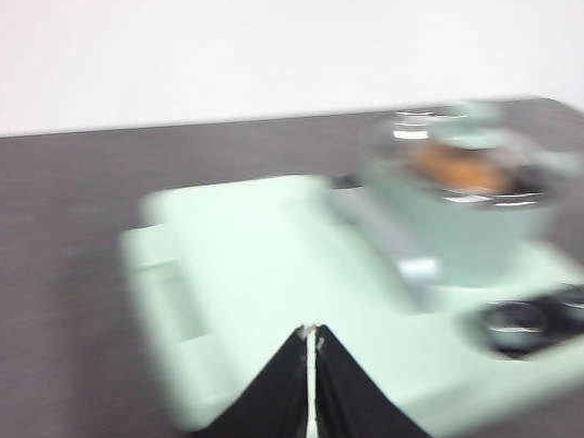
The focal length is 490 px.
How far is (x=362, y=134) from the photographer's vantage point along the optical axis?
76.6 cm

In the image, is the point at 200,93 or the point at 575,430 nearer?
the point at 575,430

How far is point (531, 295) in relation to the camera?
40.9cm

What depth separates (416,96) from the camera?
2.966ft

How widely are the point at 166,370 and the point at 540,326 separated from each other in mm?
278

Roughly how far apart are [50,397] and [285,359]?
32.0 cm

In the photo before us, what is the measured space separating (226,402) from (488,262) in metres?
0.243

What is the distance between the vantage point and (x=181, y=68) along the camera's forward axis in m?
0.704

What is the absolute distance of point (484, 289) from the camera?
0.410m

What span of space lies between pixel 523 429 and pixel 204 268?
0.268m

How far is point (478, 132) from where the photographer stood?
0.403 m

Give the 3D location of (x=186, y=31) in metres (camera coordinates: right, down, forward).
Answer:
(-0.142, -0.252, 0.677)

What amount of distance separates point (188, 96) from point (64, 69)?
0.162 m

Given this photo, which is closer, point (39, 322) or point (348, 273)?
point (348, 273)

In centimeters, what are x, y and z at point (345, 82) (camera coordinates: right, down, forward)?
(8.9, -22.8, 82.6)

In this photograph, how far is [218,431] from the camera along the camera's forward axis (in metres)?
0.078

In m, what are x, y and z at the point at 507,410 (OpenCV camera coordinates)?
(0.168, 0.149, 0.381)

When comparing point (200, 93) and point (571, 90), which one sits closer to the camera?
point (200, 93)

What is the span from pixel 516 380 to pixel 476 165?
178mm

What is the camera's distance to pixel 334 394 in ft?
0.289

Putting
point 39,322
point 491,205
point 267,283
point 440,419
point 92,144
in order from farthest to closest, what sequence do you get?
point 92,144, point 39,322, point 491,205, point 267,283, point 440,419

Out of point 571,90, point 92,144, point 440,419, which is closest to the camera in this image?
point 440,419

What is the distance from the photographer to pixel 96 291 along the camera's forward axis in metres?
0.444
